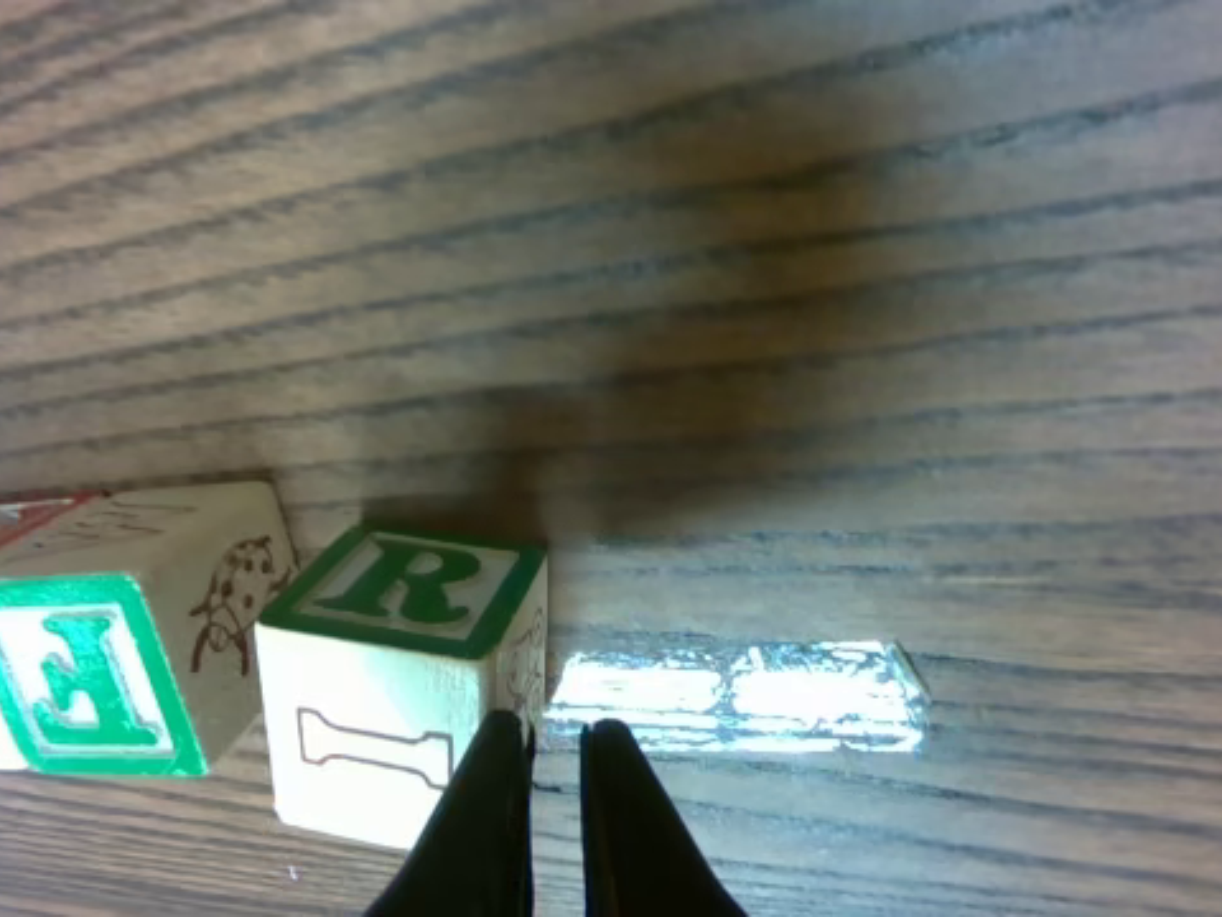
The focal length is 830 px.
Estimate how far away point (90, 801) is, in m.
0.16
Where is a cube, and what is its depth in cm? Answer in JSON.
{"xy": [403, 632], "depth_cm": 9.9}
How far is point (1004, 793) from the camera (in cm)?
11.8
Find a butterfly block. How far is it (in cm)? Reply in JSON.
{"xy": [24, 632], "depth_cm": 10.5}
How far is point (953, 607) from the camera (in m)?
0.11
